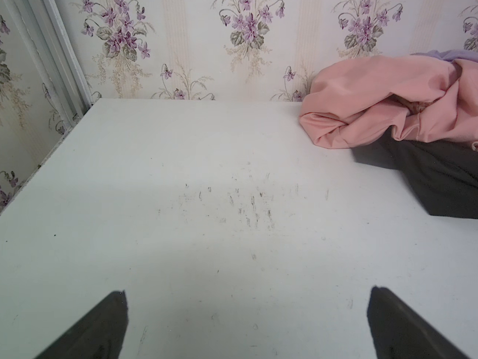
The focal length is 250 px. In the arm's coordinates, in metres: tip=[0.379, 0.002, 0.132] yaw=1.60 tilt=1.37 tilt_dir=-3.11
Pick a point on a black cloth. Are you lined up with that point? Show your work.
Black cloth: at (465, 183)
Where the gripper would land if it went straight down: below the image
Gap right in the image ≈ 0.249 m
Gap up in the image ≈ 0.164 m
Image right, in the arm's axes = (cos(yaw), sin(yaw)) = (cos(1.60), sin(1.60)) = (-0.029, 1.000)
Image up, in the arm's axes = (-sin(yaw), cos(yaw)) = (-1.000, -0.029)
Move = gap right * image right + gap up * image up = 0.249 * (-0.029, 1.000) + 0.164 * (-1.000, -0.029) = (-0.171, 0.244) m
Goal = tip + move = (0.379, 0.002) + (-0.171, 0.244) = (0.208, 0.246) m
Distance to move = sqrt((-0.171)^2 + 0.244^2) = 0.298 m
Lined up (within 0.02 m)? 0.298 >= 0.02, so no
